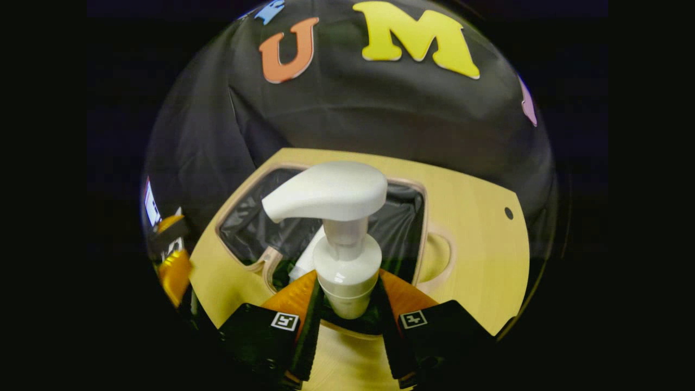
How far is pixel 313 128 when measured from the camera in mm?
504

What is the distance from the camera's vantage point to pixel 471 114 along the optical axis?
1.218 feet

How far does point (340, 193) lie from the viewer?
6.6 cm

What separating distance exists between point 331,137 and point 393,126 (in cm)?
20.7

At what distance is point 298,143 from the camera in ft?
1.78

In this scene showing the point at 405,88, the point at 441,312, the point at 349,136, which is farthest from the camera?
the point at 349,136

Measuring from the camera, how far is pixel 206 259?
301 millimetres

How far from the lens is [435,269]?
0.918ft

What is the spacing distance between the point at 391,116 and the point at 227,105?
0.53m

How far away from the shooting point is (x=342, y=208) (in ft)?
0.22

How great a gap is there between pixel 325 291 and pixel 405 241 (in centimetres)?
21.2

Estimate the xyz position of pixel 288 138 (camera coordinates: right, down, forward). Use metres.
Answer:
(-0.191, -0.277, 0.528)

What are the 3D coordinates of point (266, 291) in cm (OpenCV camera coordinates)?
(-13.9, 15.8, 26.1)

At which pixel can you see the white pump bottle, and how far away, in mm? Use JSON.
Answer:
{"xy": [342, 260], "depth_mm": 100}

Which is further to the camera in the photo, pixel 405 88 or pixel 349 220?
pixel 405 88

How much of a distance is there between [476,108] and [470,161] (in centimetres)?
22.9

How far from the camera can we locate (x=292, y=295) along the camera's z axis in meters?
0.10

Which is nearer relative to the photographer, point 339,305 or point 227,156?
point 339,305
